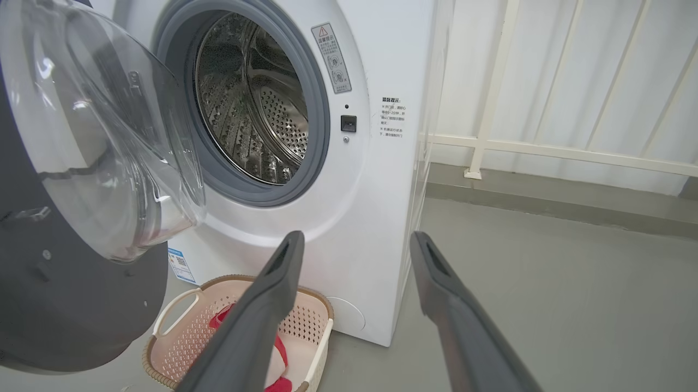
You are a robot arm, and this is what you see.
Input: Is the spot at (626,280) more than 200 centimeters from where the picture was taken? Return JSON.
Output: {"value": false}
Input: Of the spot at (392,97) and the spot at (318,219), which is a longer way from the camera? Return JSON.
Output: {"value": "spot at (318,219)"}
Input: Does the spot at (278,112) fall at a range of less than 46 centimeters from the camera? Return JSON.
Output: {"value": false}
Input: In this image, is the spot at (82,23) over 9.2 centimeters away from the camera? Return JSON.
Output: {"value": true}
Input: Let me know the depth of the spot at (548,342). [centimetres] Round it. Return JSON.
Output: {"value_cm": 60}
Input: Range to the spot at (636,333) in centimetres? Round it. Return JSON.
Output: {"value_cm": 61}
